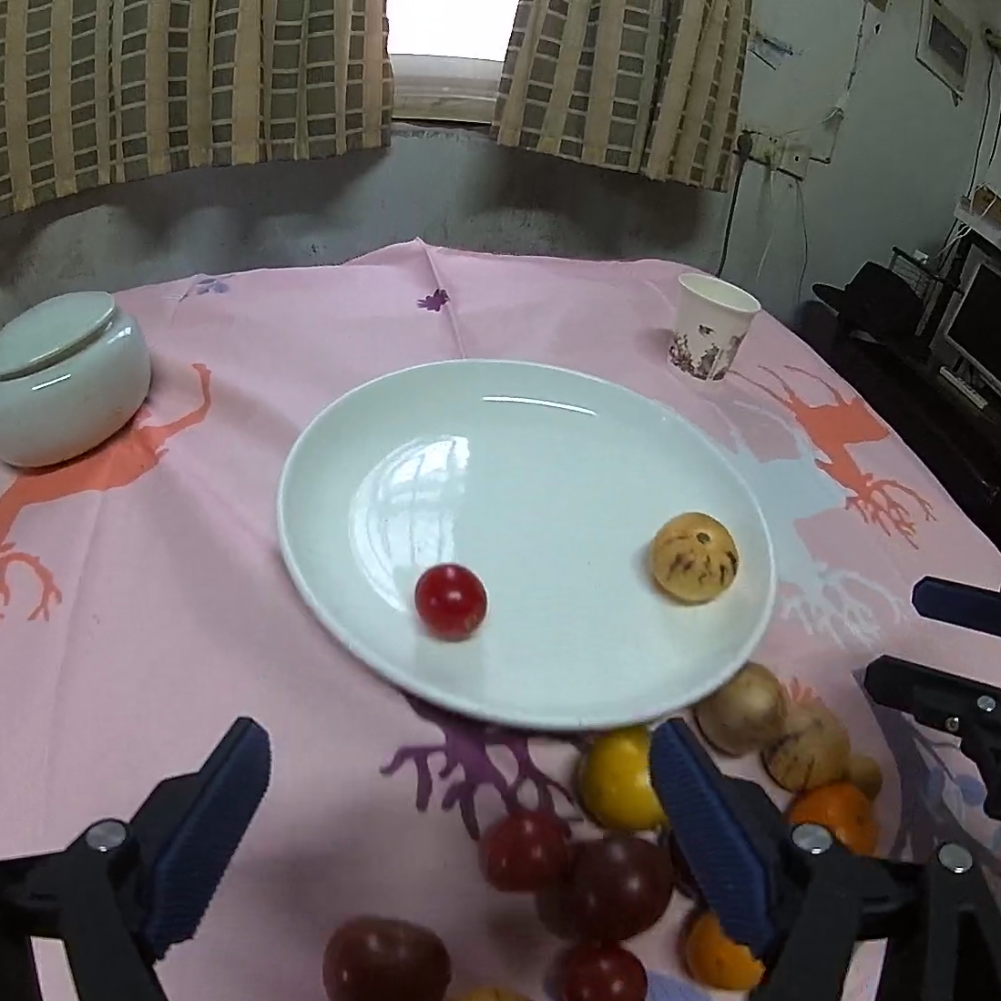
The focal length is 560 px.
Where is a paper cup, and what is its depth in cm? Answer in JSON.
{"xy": [712, 316], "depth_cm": 37.1}
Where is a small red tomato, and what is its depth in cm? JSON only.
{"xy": [449, 591], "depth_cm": 22.7}
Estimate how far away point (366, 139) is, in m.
0.692
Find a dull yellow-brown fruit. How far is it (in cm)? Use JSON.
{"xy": [742, 715], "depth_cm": 20.3}
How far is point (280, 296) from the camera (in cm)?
45.0
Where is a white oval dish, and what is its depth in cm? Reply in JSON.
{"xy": [536, 476], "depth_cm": 32.2}
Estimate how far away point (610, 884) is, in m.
0.157
